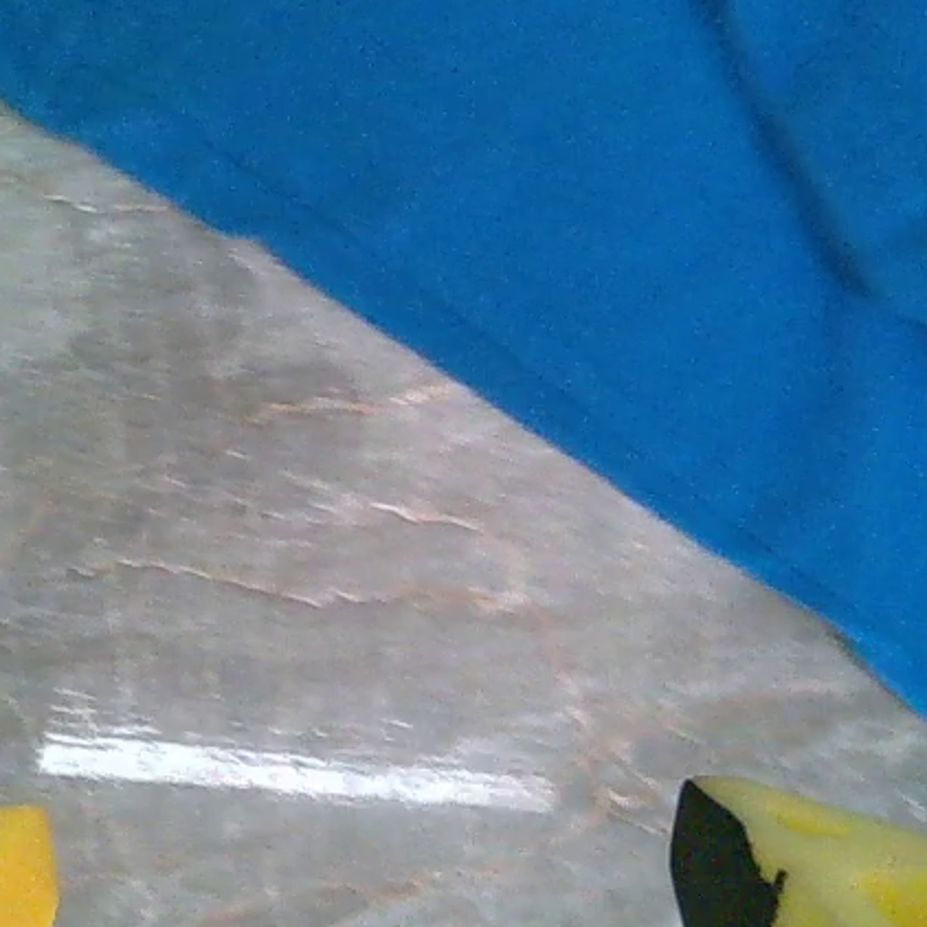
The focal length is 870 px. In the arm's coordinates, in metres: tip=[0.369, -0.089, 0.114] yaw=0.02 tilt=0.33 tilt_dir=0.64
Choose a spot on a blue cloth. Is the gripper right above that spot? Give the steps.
Blue cloth: pixel (728, 227)
Spot straight below the gripper: (243, 557)
Offset right in the picture ≈ 0.106 m
Offset up in the picture ≈ 0.065 m
Picture right, in the arm's axes = (cos(yaw), sin(yaw)) = (cos(0.02), sin(0.02)) = (1.000, 0.020)
Picture up, in the arm's axes = (-sin(yaw), cos(yaw)) = (-0.020, 1.000)
Move = offset right · picture right + offset up · picture up = 0.106 · (1.000, 0.020) + 0.065 · (-0.020, 1.000) = (0.105, 0.067) m
Target = tip + move = (0.369, -0.089) + (0.105, 0.067) = (0.474, -0.022) m
Distance to move = √(0.105² + 0.067²) = 0.125 m
Lined up (within 0.02 m)? 0.125 ≥ 0.02, so no
